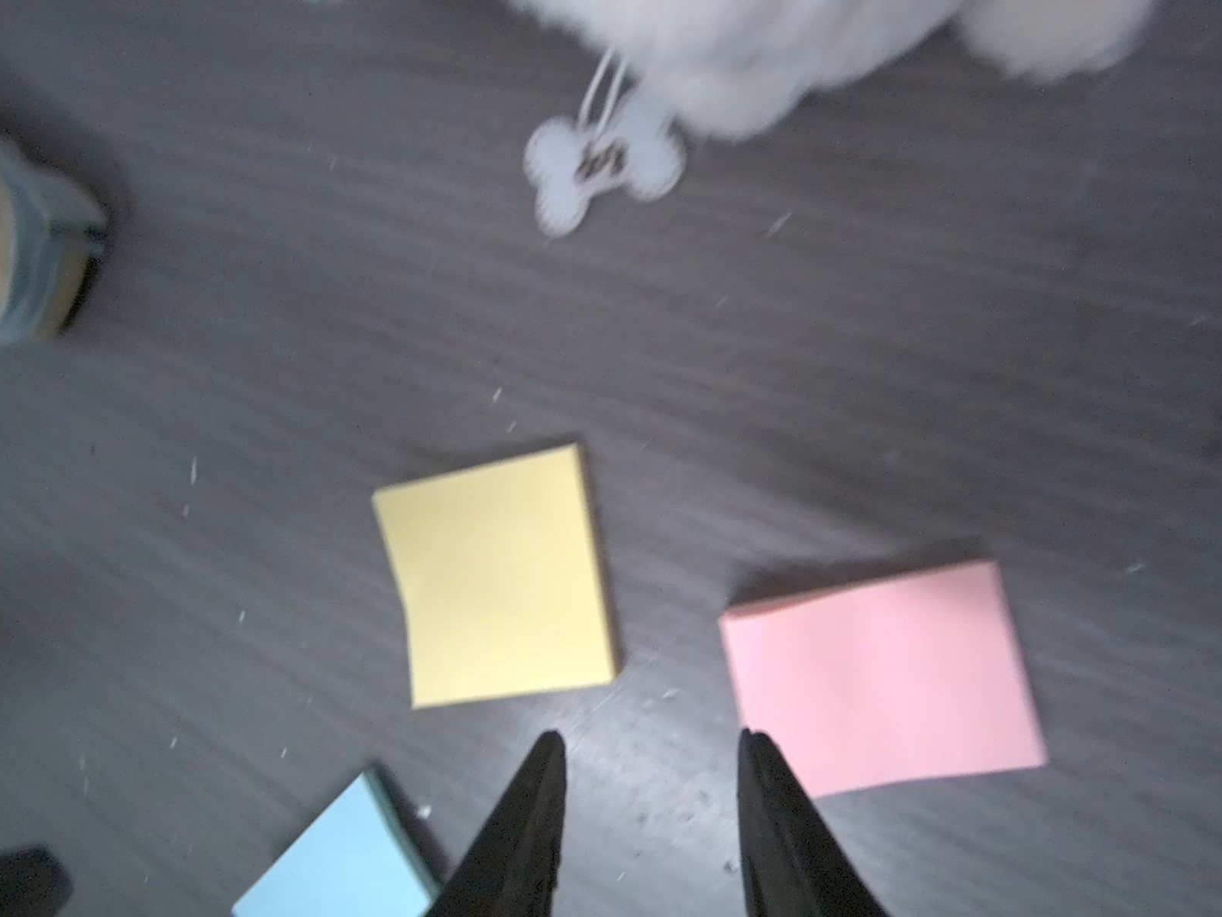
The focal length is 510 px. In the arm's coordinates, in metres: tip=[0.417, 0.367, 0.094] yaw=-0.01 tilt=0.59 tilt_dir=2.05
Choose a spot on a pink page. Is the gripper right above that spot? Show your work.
Pink page: pixel (879, 673)
Going straight down, the gripper lands at: (722, 661)
Offset right in the image ≈ 0.043 m
Offset up in the image ≈ -0.001 m
Image right, in the arm's axes = (cos(yaw), sin(yaw)) = (cos(-0.01), sin(-0.01)) = (1.000, -0.010)
Image up, in the arm's axes = (-sin(yaw), cos(yaw)) = (0.010, 1.000)
Move = offset right * image right + offset up * image up = 0.043 * (1.000, -0.010) + (-0.001) * (0.010, 1.000) = (0.043, -0.001) m
Target = tip + move = (0.417, 0.367) + (0.043, -0.001) = (0.460, 0.366) m
Length of the move = sqrt(0.043^2 + (-0.001)^2) = 0.043 m
Lined up (within 0.02 m)? 0.043 >= 0.02, so no
